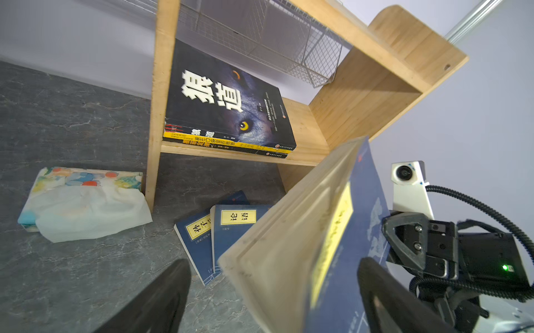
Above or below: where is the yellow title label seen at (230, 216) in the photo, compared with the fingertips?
above

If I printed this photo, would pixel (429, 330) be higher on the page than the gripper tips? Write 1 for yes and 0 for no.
0

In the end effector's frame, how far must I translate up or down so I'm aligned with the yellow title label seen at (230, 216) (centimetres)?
21.0 cm down

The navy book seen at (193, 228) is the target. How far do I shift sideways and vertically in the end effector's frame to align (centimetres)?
16.1 cm left, 21.0 cm down

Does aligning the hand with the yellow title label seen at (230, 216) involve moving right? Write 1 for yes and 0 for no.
0

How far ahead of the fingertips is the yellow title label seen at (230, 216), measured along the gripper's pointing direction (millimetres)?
278 mm

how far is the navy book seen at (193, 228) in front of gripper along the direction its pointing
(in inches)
9.6 in

